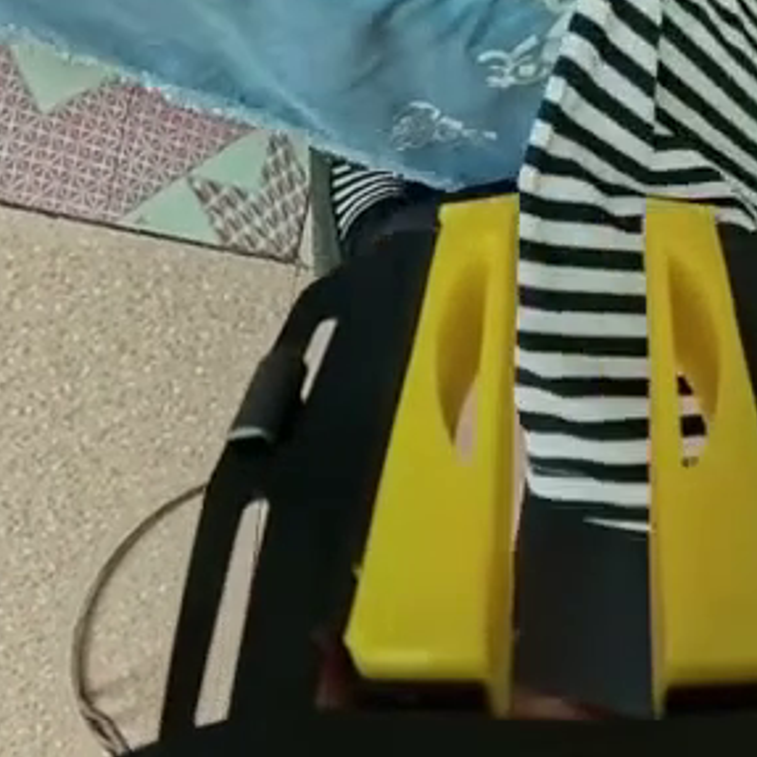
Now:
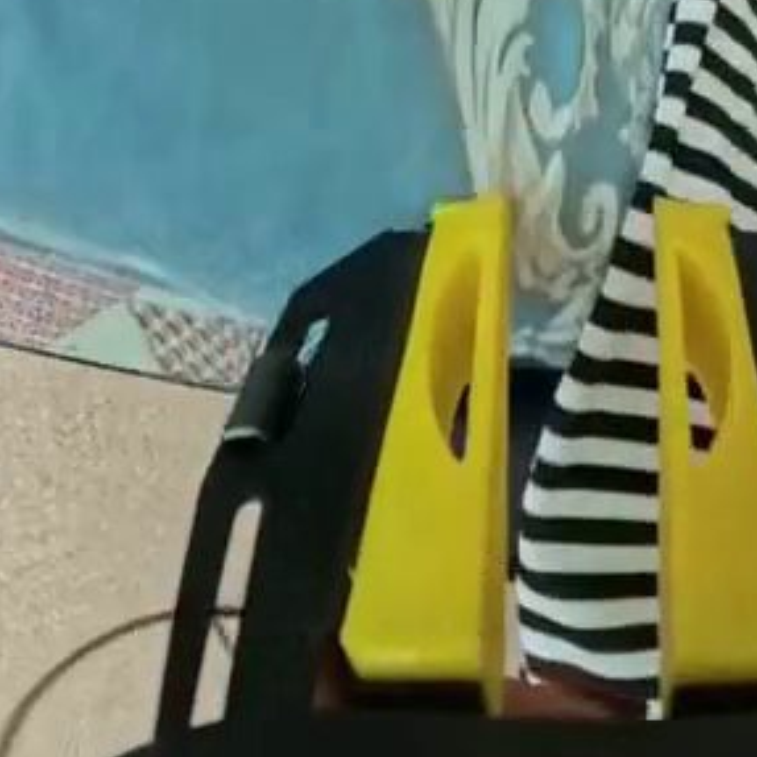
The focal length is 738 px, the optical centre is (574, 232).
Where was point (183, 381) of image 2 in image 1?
[240, 250]
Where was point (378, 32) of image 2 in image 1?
out of view
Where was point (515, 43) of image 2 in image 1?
out of view
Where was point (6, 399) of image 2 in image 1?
[81, 270]
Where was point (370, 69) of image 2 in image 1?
out of view
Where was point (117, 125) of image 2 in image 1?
out of view
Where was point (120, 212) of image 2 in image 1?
out of view
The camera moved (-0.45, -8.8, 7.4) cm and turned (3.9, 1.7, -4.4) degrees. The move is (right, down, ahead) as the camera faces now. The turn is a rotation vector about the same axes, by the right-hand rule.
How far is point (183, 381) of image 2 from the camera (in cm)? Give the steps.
Match in image 1: (240, 250)
Lens distortion: too large to triangulate
Depth by eye ~ 56.5 cm
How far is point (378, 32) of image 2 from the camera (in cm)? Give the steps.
Match in image 1: out of view, so can't triangulate
Depth by eye ~ 13.9 cm
